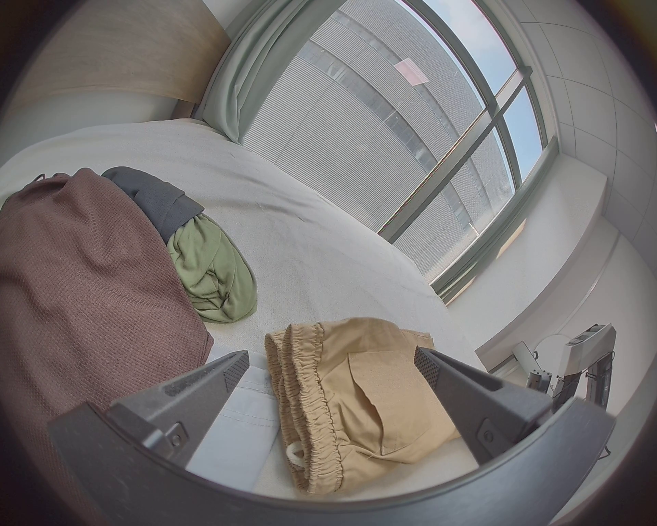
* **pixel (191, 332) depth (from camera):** 12.5 cm.
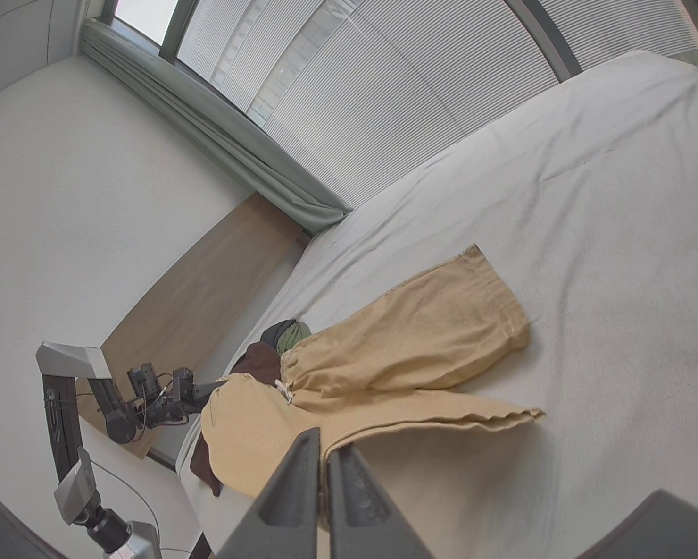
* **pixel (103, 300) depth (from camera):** 71.3 cm.
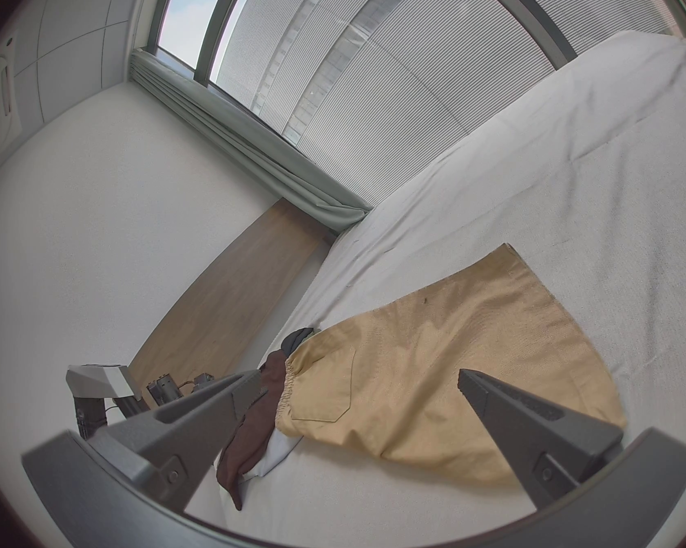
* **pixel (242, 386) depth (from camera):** 7.7 cm.
